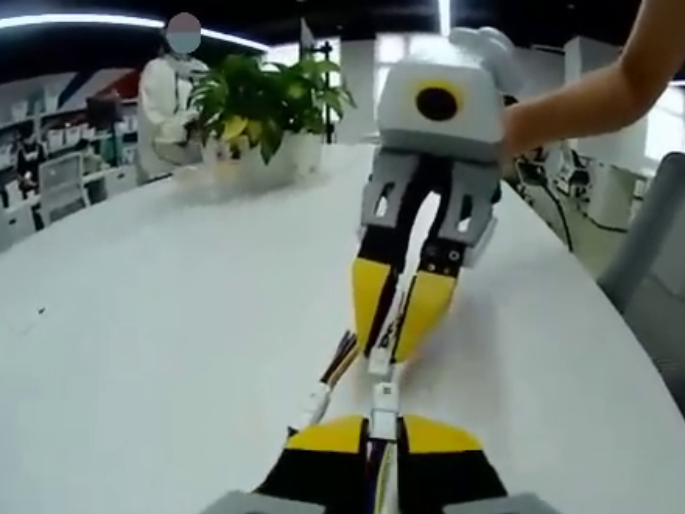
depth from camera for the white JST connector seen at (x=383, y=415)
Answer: Approximately 12 cm.
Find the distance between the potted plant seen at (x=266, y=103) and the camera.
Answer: Approximately 62 cm.
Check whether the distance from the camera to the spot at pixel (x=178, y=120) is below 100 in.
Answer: Yes.
